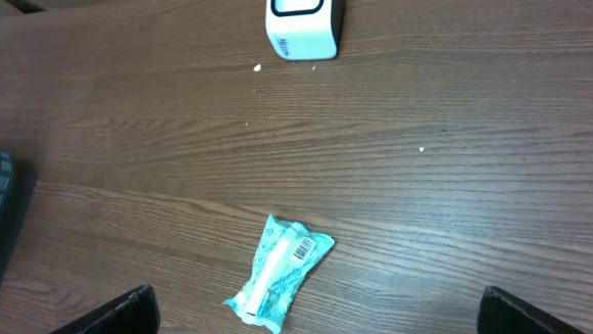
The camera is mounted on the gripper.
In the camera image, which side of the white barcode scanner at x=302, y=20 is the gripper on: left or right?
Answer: Right.
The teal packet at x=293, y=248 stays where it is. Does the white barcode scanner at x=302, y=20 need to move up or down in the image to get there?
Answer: Down.
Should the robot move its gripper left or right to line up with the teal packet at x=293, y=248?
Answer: Left.
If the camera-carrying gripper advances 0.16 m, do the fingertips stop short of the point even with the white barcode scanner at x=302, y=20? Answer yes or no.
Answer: Yes.
